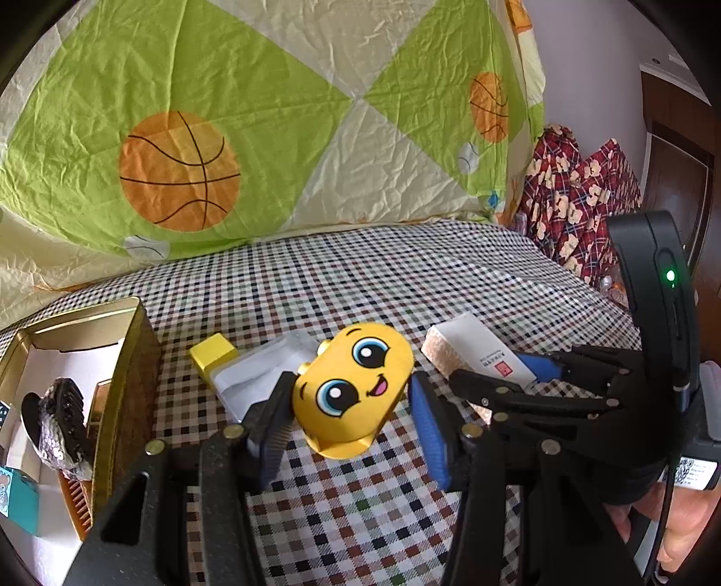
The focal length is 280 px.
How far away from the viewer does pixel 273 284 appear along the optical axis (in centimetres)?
29.5

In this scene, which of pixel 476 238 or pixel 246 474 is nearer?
pixel 246 474

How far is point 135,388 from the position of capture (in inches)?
5.29

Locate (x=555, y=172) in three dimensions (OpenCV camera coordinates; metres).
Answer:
(0.549, -0.367, 0.527)

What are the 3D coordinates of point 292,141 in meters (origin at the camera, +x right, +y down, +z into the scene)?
(-0.076, -0.210, 0.298)

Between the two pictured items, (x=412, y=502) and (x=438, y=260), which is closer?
(x=412, y=502)

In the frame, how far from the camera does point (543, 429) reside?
0.085 meters

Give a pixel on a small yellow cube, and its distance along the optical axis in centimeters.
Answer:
(214, 354), 17.0 centimeters

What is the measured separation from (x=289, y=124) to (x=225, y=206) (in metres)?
0.130

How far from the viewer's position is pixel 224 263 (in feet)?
1.086

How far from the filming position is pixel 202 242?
323mm

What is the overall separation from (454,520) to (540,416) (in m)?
0.077

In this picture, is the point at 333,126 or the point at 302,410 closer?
the point at 302,410

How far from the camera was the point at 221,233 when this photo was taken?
32.5 centimetres

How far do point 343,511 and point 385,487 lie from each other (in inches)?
1.09

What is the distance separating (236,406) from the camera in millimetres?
148

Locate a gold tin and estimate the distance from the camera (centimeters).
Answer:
[122, 361], 12.6 centimeters

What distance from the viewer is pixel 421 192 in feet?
1.427

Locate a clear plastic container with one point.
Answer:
[266, 370]

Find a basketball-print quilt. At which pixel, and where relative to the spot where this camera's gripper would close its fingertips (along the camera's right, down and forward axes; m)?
[253,126], offset (-0.119, -0.252, 0.132)

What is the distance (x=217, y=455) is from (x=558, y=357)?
0.193m

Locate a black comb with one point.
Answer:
(68, 415)
